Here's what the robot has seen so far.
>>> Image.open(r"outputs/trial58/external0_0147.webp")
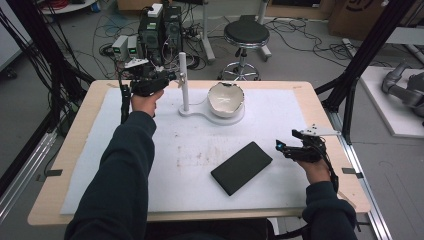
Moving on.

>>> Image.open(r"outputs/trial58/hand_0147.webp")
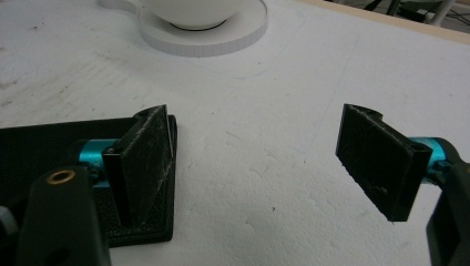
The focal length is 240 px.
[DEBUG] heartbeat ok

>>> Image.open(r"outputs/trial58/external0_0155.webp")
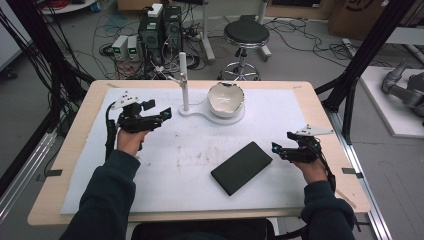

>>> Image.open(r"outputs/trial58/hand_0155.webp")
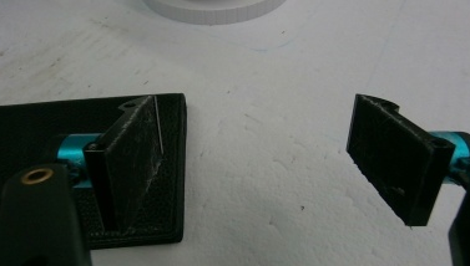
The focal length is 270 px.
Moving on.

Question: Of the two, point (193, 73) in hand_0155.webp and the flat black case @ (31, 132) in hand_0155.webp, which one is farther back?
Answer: point (193, 73) in hand_0155.webp

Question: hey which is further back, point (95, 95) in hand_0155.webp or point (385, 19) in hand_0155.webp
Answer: point (385, 19) in hand_0155.webp

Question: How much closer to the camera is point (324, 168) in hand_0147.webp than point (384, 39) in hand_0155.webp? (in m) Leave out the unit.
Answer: 0.057

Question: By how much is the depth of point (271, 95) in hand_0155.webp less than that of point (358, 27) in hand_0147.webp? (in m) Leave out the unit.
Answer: 0.111

